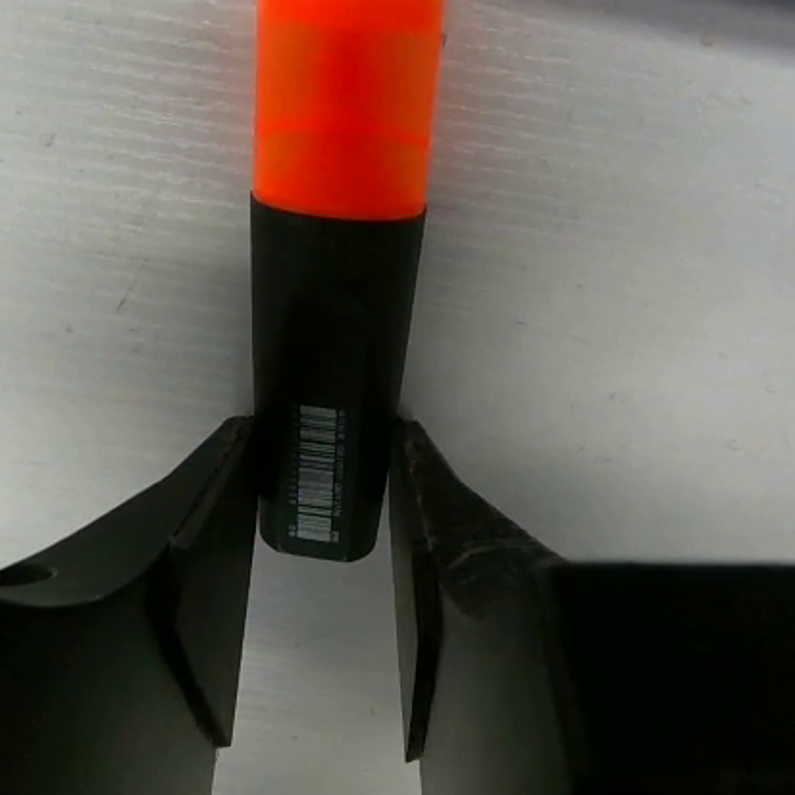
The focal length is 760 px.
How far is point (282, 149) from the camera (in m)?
0.111
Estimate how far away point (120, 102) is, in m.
0.121
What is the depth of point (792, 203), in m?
0.128
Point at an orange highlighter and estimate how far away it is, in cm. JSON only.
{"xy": [351, 45], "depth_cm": 10.2}
